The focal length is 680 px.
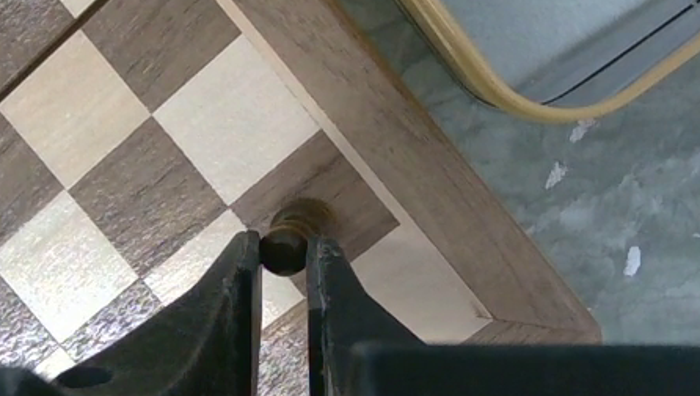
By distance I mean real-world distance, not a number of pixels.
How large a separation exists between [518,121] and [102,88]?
109mm

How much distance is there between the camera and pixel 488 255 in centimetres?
16.8

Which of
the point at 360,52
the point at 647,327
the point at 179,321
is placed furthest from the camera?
the point at 647,327

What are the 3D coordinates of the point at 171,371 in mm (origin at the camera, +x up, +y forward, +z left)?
(-19, 76, 20)

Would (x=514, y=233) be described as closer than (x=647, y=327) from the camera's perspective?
Yes

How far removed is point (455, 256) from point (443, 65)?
0.051m

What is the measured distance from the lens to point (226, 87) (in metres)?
0.164

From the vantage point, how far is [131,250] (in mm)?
174

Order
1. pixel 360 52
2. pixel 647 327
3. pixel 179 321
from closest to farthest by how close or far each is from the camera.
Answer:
pixel 179 321
pixel 360 52
pixel 647 327

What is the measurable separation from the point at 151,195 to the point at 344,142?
0.167ft

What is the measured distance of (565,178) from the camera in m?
0.188

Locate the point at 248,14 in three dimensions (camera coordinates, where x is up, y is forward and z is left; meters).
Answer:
(0.044, 0.161, 0.024)

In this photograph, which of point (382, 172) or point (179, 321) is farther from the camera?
point (382, 172)

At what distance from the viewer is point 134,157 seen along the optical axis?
16.9cm

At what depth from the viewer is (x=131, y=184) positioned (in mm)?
171

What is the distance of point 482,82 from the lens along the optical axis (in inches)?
5.12

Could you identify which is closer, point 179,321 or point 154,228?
point 179,321

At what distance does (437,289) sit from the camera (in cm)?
17.0

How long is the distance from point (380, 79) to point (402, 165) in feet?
0.070

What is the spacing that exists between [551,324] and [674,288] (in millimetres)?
45

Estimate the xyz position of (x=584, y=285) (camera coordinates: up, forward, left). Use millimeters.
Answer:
(-24, 193, -65)

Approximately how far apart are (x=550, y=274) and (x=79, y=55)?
0.128 meters

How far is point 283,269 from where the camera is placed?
0.476 ft
